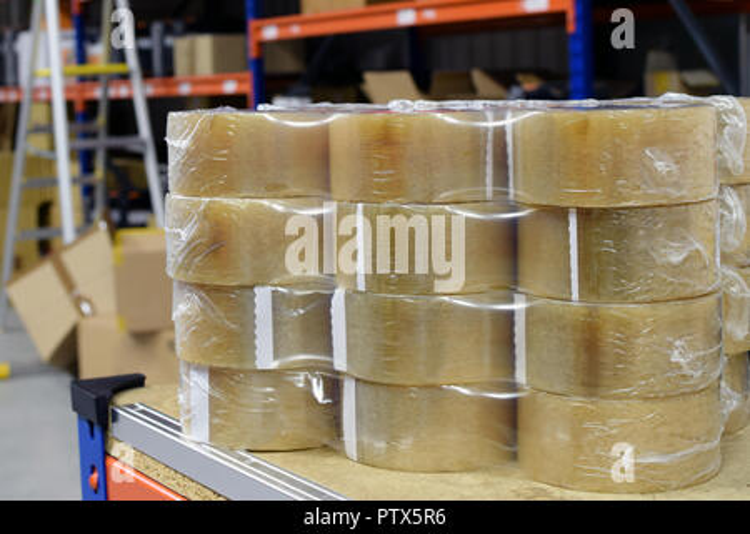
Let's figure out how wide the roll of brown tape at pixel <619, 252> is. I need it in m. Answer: 0.047 meters
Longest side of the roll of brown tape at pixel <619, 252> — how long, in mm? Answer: 102 millimeters
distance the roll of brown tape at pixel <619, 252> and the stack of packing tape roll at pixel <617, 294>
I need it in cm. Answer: 2.2 centimeters
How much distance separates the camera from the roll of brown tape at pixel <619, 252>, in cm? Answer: 83.7 centimeters
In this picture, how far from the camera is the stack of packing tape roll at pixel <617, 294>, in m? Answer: 0.841 meters
